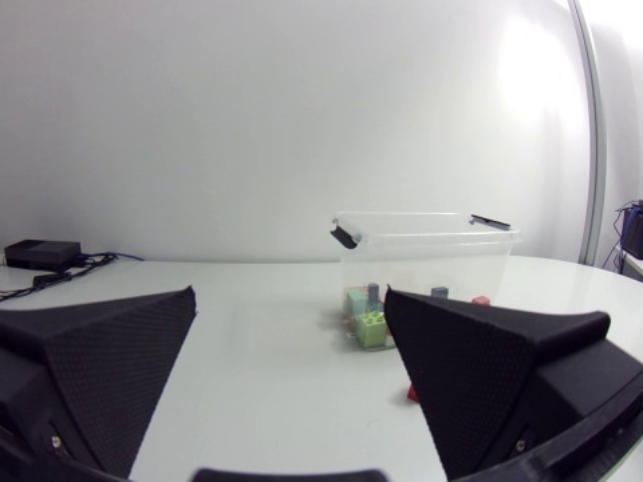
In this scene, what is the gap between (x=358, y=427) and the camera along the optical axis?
274 millimetres

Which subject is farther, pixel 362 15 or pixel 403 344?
pixel 362 15

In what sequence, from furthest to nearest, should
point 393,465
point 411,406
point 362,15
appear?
point 362,15 → point 411,406 → point 393,465

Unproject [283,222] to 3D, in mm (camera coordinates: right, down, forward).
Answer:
(-100, -47, 792)

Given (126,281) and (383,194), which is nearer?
(126,281)

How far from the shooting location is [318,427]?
27.3 centimetres

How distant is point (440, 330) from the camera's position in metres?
0.068

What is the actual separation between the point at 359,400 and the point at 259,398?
0.115 metres

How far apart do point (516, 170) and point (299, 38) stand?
33.01 inches

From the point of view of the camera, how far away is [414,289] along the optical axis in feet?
1.304

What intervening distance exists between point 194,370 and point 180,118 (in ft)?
2.031

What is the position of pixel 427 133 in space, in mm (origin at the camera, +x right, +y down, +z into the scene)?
(315, -305, 805)

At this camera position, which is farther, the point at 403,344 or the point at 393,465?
the point at 393,465

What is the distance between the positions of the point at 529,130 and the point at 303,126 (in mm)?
846

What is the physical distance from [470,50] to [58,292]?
1326 millimetres

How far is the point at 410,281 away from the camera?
0.391m

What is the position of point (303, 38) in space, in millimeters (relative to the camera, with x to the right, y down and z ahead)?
(-35, -536, 676)

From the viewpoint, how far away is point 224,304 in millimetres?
539

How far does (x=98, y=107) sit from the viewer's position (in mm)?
612

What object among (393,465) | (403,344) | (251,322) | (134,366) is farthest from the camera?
(251,322)

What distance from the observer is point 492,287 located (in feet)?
1.408

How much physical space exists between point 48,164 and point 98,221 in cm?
26.2

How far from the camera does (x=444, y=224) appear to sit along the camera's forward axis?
0.561 m
